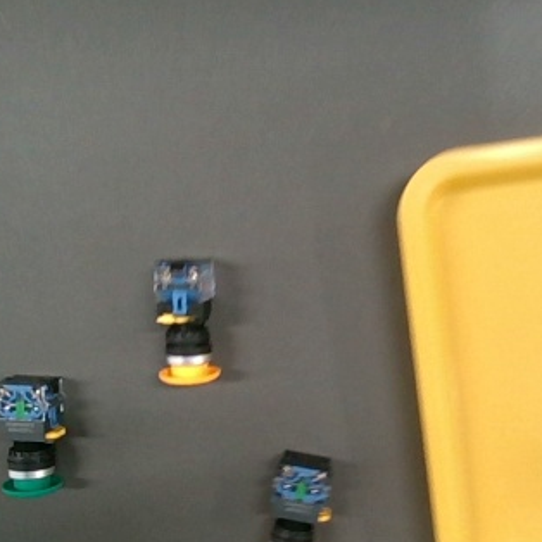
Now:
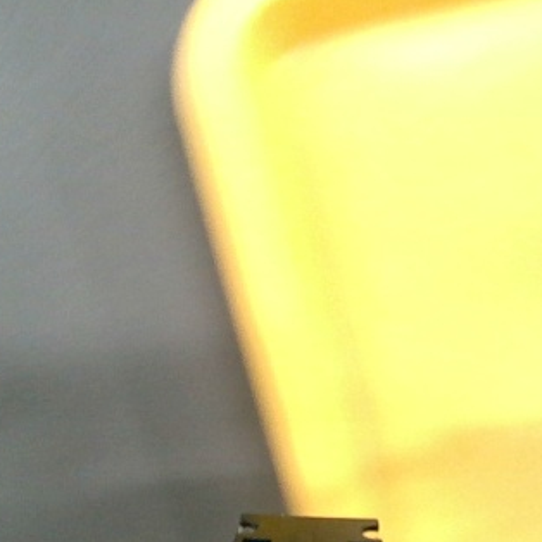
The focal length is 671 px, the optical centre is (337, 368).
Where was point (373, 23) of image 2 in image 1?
[486, 188]
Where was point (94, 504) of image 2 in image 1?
[302, 425]
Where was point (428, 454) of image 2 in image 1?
[492, 417]
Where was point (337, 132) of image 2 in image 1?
[462, 239]
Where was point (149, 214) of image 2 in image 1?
[360, 271]
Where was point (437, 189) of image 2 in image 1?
[511, 272]
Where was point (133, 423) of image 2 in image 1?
[332, 381]
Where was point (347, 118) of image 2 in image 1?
[468, 233]
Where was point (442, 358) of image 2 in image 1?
[505, 363]
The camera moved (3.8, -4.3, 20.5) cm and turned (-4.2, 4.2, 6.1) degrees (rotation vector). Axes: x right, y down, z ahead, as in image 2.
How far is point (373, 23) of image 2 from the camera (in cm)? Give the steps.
Match in image 1: (486, 188)
Lens distortion: small
With the camera's turn undone = (486, 188) rotated by (4.2, -4.2, -6.1) degrees = (415, 124)
Disparity in y = 124 - 23 = 101 px
Pixels from centre = 124 - 368 = -244 px
Depth = (focal length · move down - pixels from centre · move ahead) / disparity = (671 · (-4.3) - (-244) · 20.5) / 101 = (-2885.3 - (-5002)) / 101 = 2116.7 / 101 = 21.0 cm
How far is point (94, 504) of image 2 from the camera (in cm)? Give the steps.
Match in image 1: (302, 425)
Lens distortion: small
With the camera's turn undone = (302, 425) rotated by (4.2, -4.2, -6.1) degrees = (256, 382)
Disparity in x = 256 - 94 = 162 px
Pixels from centre = 256 - 337 = -81 px
Depth = (focal length · move right - pixels from centre · move ahead) / disparity = (671 · 3.8 - (-81) · 20.5) / 162 = (2549.8 - (-1660.5)) / 162 = 4210.3 / 162 = 26.0 cm
